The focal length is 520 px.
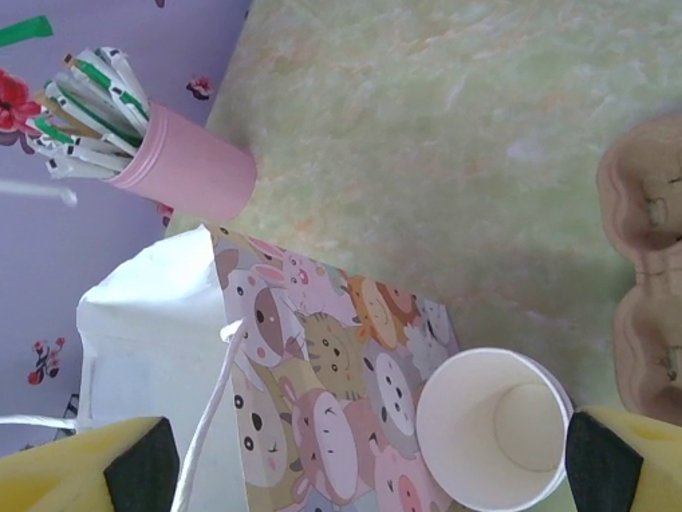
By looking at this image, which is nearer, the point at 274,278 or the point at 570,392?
the point at 274,278

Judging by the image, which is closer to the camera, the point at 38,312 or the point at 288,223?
the point at 288,223

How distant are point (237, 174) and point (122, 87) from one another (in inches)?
6.57

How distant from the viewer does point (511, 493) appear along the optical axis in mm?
308

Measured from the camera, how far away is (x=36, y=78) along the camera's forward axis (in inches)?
25.75

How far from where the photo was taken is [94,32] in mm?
691

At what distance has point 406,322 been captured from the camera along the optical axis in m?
0.38

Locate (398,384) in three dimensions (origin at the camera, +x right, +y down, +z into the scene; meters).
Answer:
(0.036, 0.080, 0.328)

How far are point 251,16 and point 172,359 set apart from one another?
60.2cm

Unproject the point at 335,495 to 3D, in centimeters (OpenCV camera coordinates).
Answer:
(-0.2, 10.6, 23.7)

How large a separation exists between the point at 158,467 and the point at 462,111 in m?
0.48

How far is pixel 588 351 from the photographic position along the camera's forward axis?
0.39 meters

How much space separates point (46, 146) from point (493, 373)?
485 millimetres

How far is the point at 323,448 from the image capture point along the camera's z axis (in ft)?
0.80

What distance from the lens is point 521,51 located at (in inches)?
19.02

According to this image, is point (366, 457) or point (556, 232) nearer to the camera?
point (366, 457)

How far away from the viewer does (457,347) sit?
44.8 cm
